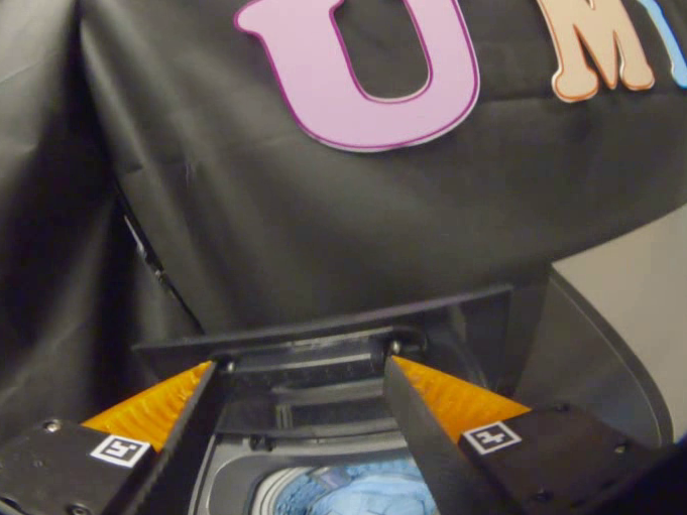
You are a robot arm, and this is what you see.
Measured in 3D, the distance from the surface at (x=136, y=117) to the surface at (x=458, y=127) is forty-six centimetres.
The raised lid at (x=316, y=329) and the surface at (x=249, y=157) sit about thirty-two centimetres from each other.
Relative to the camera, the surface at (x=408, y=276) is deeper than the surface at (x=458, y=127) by fourteen centimetres.
